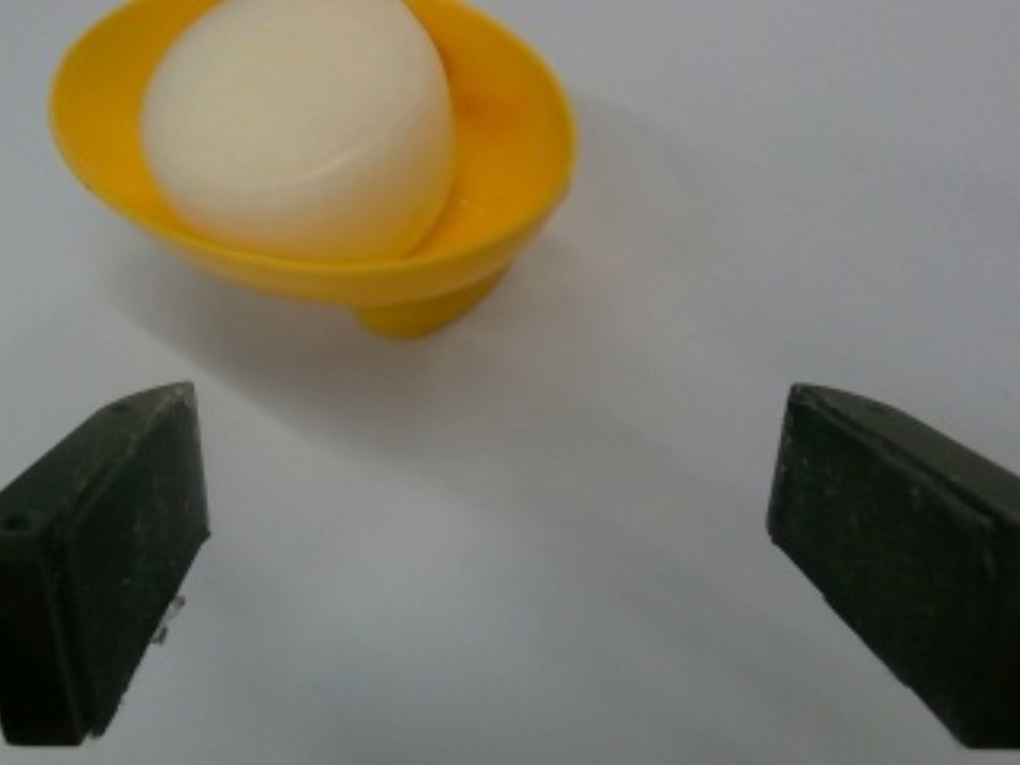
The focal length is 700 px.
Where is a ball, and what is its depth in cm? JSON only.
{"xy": [304, 132], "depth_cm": 13.3}
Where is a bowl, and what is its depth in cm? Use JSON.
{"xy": [508, 192], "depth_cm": 15.1}
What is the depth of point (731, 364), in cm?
15.9
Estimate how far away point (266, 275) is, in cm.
13.4
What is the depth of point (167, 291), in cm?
20.4
